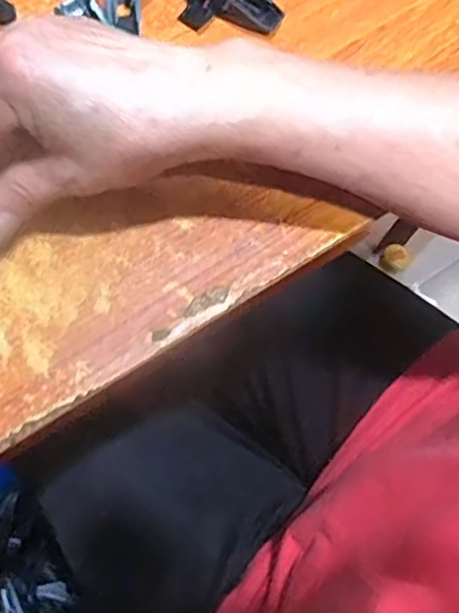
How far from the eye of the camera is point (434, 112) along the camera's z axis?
0.865ft

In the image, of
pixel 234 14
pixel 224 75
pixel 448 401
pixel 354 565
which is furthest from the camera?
pixel 448 401

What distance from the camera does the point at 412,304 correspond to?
50.6cm

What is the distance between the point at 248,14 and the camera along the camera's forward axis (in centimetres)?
34.3

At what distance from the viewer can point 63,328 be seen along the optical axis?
0.293 meters

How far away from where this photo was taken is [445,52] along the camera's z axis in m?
0.349

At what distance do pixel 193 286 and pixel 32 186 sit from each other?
0.284ft

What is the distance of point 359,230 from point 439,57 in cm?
11.6

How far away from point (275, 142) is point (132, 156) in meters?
0.059

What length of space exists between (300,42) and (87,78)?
15.3 centimetres

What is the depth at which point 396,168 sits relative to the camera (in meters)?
0.266

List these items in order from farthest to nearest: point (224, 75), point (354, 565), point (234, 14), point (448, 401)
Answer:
point (448, 401) > point (234, 14) > point (354, 565) > point (224, 75)

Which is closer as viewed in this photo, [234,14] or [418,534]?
[418,534]

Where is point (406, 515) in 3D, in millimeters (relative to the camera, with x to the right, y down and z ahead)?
(77, 90, 285)

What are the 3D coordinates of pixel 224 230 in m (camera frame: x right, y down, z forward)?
(-0.003, -0.038, 0.309)

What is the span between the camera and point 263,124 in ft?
0.828

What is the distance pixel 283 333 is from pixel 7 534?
434mm

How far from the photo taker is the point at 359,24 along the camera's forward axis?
351 millimetres

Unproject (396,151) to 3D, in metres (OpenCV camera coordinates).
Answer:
(0.069, -0.064, 0.262)

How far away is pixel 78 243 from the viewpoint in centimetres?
30.4

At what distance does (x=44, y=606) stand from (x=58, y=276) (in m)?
0.535

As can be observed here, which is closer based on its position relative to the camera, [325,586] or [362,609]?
[362,609]

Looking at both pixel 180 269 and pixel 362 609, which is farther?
pixel 180 269
